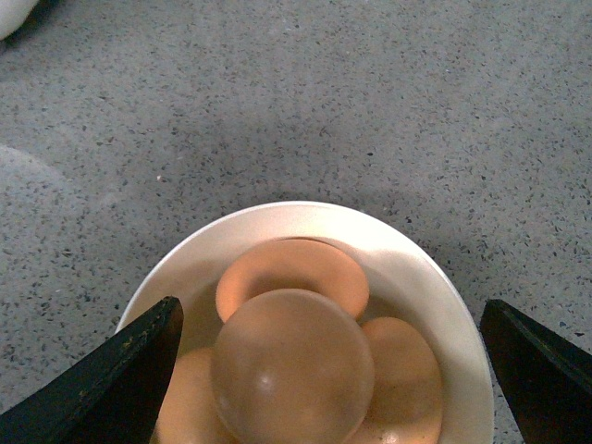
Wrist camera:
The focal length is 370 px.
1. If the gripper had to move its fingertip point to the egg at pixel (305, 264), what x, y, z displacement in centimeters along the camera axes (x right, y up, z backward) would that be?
(-0.5, 1.0, -2.4)
